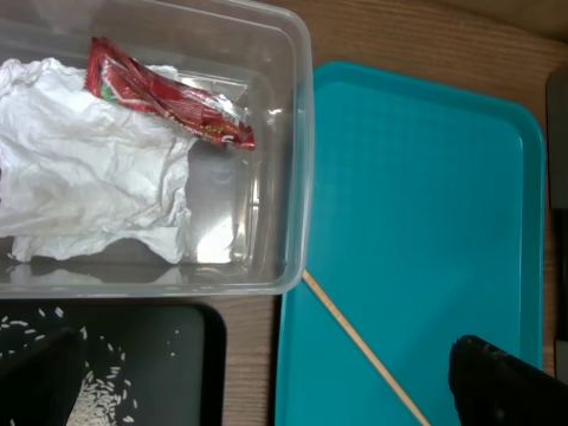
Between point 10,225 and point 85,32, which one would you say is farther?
point 85,32

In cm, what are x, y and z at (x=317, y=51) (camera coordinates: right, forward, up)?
(3.3, 37.8, 15.8)

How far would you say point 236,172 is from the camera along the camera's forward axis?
1.108 feet

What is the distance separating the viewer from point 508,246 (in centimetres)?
43.8

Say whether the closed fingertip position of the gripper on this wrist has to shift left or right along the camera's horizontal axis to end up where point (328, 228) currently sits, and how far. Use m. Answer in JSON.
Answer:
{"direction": "right", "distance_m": 0.046}

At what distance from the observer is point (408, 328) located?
0.385m

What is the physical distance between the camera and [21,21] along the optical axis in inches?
10.80

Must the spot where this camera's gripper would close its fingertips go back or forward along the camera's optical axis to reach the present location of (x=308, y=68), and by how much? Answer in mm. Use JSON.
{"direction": "forward", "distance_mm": 158}

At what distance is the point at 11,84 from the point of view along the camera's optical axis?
24.5 cm

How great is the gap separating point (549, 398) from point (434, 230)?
14.11 inches

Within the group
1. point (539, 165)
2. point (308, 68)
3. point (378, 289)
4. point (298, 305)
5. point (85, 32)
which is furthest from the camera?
point (539, 165)

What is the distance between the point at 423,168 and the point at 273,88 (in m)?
0.179

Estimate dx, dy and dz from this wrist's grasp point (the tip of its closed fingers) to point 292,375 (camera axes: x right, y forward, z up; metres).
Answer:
(0.012, 0.246, -0.111)

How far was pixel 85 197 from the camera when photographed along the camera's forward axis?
0.271 metres

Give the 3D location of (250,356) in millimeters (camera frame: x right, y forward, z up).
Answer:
(-30, 332, -125)

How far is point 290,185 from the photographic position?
0.844ft

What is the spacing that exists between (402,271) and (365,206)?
0.077 m

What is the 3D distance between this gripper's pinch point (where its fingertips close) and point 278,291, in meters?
0.145

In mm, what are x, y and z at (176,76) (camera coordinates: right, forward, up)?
(-88, 311, 112)

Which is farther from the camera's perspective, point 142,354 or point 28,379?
point 142,354

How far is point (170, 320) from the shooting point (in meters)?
0.310

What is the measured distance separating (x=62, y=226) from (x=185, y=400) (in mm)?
168

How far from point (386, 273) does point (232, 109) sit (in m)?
0.214

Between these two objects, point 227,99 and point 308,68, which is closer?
point 308,68

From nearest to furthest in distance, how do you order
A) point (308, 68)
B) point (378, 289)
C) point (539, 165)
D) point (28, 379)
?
point (28, 379)
point (308, 68)
point (378, 289)
point (539, 165)

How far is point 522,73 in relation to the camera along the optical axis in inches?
18.53

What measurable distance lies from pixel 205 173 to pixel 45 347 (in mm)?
259
